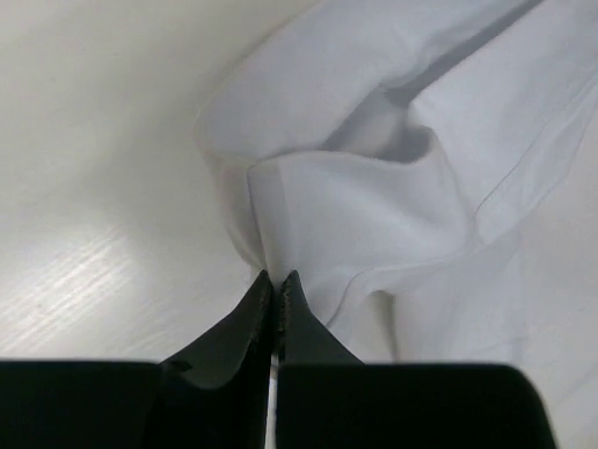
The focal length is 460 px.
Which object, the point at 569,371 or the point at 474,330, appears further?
the point at 569,371

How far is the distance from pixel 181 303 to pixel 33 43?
188mm

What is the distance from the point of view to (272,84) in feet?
0.959

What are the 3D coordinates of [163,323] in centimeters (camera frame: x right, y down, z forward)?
(-9.3, 6.8, 31.2)

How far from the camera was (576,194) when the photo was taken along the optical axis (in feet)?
1.329

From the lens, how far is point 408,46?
272 millimetres

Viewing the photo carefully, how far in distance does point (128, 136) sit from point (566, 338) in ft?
1.355

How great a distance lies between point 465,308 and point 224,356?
34.0 centimetres

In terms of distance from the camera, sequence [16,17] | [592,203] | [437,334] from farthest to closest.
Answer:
[592,203], [437,334], [16,17]

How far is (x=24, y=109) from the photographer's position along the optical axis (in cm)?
27.6

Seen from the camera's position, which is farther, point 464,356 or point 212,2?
point 464,356

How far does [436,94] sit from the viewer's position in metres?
0.277

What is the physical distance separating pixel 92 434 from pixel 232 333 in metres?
0.062

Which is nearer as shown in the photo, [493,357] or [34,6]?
[34,6]

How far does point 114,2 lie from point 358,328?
282mm

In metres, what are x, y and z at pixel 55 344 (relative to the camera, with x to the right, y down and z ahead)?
(-0.159, 0.078, 0.294)

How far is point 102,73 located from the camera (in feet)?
0.940

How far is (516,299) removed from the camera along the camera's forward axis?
0.398 meters

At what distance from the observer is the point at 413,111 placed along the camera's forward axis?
0.279 metres

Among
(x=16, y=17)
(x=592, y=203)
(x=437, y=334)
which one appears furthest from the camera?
(x=592, y=203)

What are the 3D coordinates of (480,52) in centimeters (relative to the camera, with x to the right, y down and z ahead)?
(10.7, -10.1, 26.8)

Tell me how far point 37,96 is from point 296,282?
23.8cm

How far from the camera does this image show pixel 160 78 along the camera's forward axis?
0.296 m
